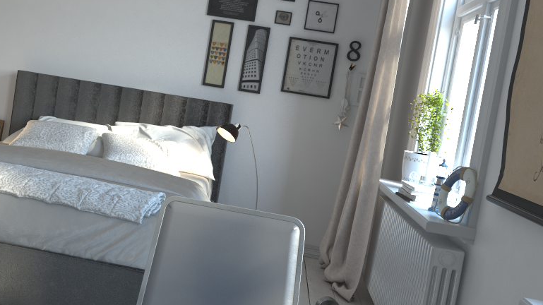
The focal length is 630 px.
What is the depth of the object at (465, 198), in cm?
252.3
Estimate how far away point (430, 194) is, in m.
3.005
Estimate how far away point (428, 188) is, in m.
3.002
